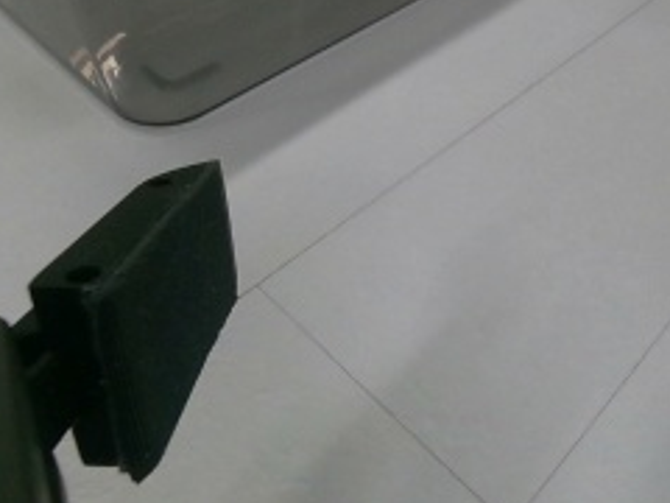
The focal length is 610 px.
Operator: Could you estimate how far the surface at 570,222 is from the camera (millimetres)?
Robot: 187mm
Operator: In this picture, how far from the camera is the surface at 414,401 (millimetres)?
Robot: 153mm
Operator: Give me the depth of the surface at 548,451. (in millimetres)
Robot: 144mm
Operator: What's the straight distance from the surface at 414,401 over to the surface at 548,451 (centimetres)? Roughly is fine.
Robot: 4cm
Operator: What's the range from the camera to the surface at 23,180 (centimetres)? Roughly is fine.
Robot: 20cm
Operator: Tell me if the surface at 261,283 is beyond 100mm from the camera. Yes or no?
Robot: yes
